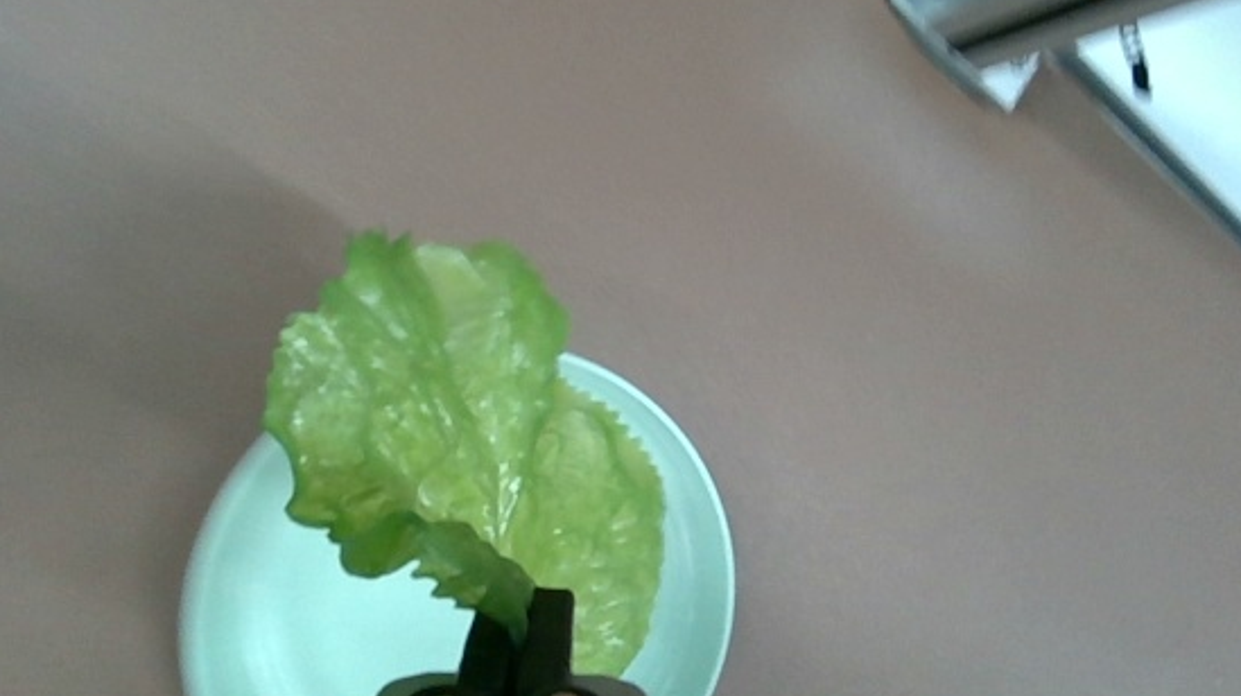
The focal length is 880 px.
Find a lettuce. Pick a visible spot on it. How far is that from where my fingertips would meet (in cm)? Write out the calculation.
Where the fingertips would meet: pixel (524, 673), depth ≈ 16.4 cm
Lettuce: pixel (444, 450), depth ≈ 14.6 cm
Ahead = object depth - fingertip depth = 14.6 - 16.4 = -1.8 cm
Right of the fingertips ≈ -1.2 cm
Down from the fingertips ≈ -4.4 cm
Distance = √(ahead² + right² + down²) = √((-1.8)² + (-1.2)² + (-4.4)²) = 4.9 cm
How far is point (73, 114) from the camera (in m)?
0.29
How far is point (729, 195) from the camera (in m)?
0.36
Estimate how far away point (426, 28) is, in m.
0.32
